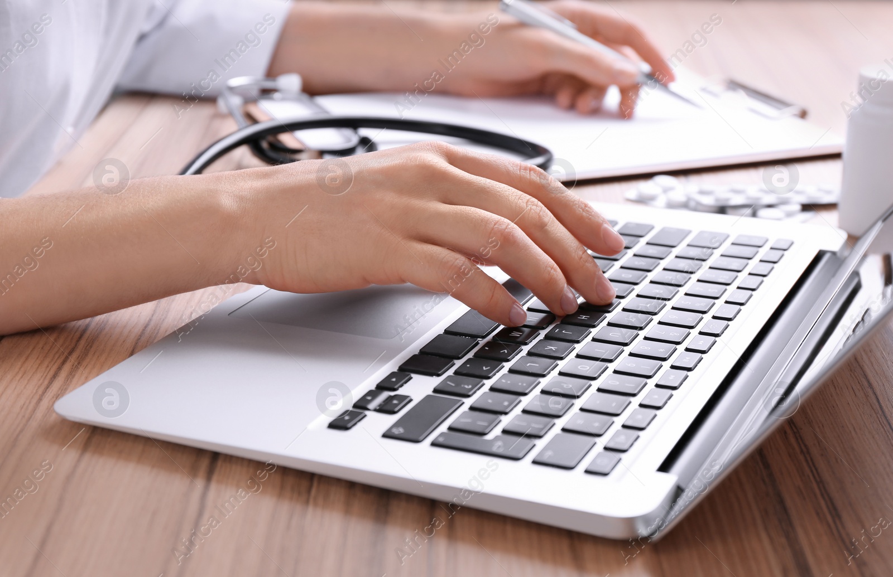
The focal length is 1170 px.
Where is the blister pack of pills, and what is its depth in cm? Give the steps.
Location: (733, 197)
Endpoints: (626, 193), (837, 200)
Apparent size = √((837 − 626)² + (200 − 193)²) = 211 px
Real size ≈ 10.6 cm
Depth = focal length × real size / apparent size = 1170 × 10.6 / 211 = 58.8 cm
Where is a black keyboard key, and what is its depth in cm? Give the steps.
Location: (486, 444)
Endpoints: (432, 441), (532, 447)
Apparent size = √((532 − 432)² + (447 − 441)²) = 100 px
Real size ≈ 3.3 cm
Depth = focal length × real size / apparent size = 1170 × 3.3 / 100 = 38.6 cm
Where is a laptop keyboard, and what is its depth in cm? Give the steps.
Location: (579, 354)
Endpoints: (329, 425), (790, 247)
Apparent size = √((790 − 329)² + (425 − 247)²) = 494 px
Real size ≈ 18.3 cm
Depth = focal length × real size / apparent size = 1170 × 18.3 / 494 = 43.3 cm
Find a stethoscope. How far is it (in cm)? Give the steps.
Location: (325, 120)
Endpoints: (218, 106), (550, 151)
Apparent size = √((550 − 218)² + (151 − 106)²) = 335 px
Real size ≈ 18.9 cm
Depth = focal length × real size / apparent size = 1170 × 18.9 / 335 = 66.0 cm
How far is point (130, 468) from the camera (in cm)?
40.3
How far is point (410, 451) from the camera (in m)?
0.389
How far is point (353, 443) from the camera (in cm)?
39.4
